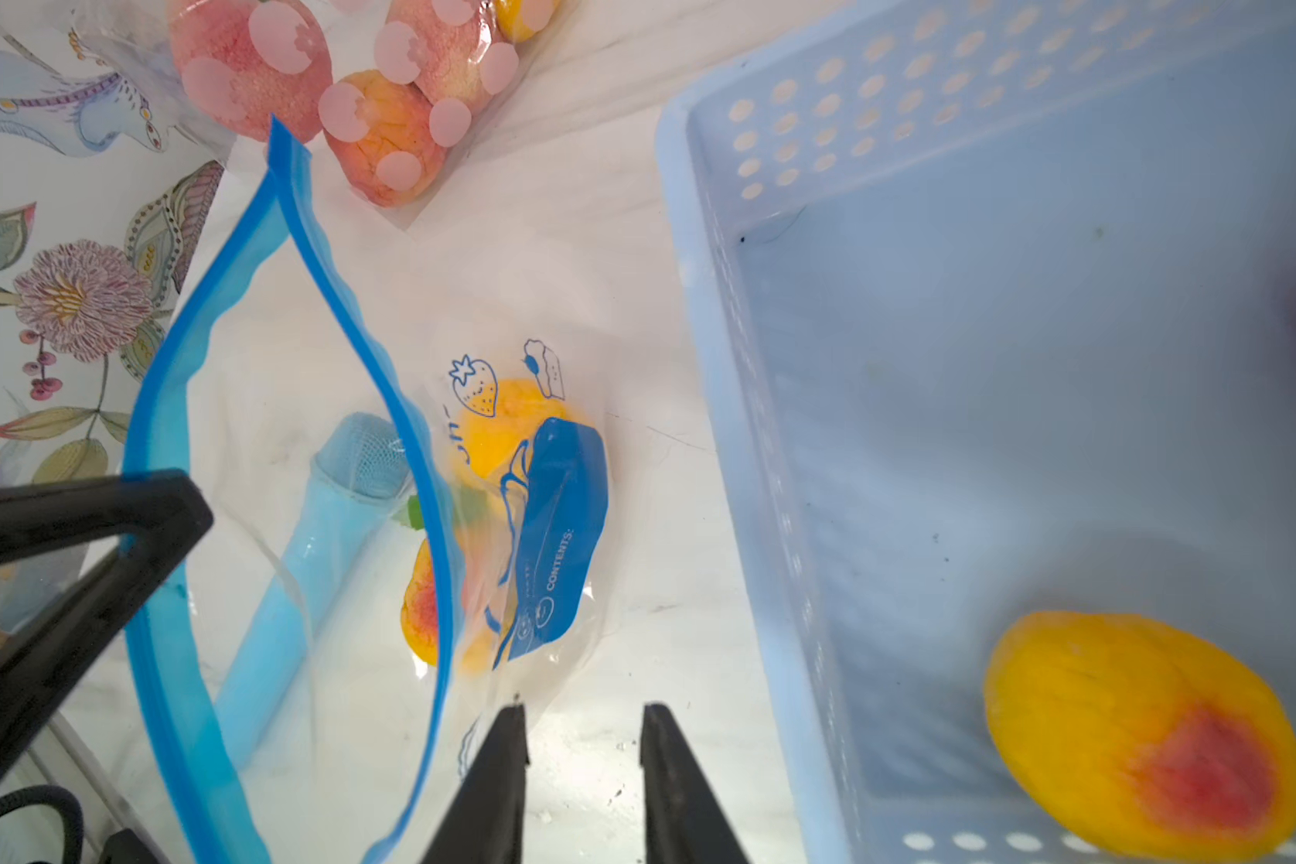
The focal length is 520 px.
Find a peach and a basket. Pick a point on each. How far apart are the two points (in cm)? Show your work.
Peach: at (377, 133), depth ≈ 27.3 cm
Basket: at (1007, 207), depth ≈ 20.1 cm
Gap in the image plane ≈ 28.0 cm
Depth gap = 27.3 - 20.1 = 7.2 cm
Straight-line distance = sqrt(gap in the image plane^2 + depth gap^2) = sqrt(28.0^2 + 7.2^2) = 28.9 cm
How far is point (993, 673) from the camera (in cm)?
16.8
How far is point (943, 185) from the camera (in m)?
0.211
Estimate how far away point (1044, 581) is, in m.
0.184
